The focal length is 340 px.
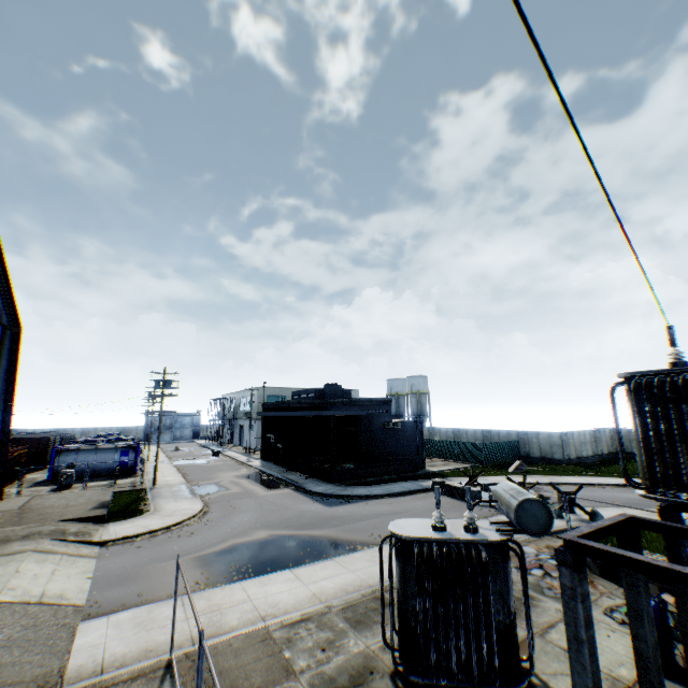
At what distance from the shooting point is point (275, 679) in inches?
299

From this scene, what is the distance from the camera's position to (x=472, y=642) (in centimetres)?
698

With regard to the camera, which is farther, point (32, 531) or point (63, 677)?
point (32, 531)

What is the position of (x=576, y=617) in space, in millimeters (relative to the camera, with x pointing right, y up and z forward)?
(3724, -4377, 5504)

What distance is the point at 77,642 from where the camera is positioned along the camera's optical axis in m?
8.93

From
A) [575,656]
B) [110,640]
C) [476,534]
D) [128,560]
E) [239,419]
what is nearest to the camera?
[575,656]

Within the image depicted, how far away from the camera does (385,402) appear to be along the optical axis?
112 ft

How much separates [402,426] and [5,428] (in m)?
30.6

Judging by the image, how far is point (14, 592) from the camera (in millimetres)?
10672

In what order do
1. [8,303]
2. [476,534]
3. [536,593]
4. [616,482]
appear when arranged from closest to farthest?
[476,534] < [536,593] < [8,303] < [616,482]

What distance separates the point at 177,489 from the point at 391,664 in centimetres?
2404

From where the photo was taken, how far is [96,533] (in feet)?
55.6

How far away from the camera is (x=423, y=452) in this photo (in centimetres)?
3550

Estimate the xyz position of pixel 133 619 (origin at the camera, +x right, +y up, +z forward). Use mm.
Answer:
(-6043, -7928, 9891)

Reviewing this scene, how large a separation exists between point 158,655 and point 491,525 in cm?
877

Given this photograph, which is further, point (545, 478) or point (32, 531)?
point (545, 478)

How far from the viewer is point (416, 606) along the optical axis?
7.75 metres

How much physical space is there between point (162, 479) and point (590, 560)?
3177cm

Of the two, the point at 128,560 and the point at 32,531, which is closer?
the point at 128,560

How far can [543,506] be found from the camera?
7508 millimetres

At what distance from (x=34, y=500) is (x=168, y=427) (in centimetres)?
6061

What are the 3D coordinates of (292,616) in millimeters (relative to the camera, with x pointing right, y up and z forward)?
(-1477, -7885, 9953)

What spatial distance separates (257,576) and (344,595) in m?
3.42
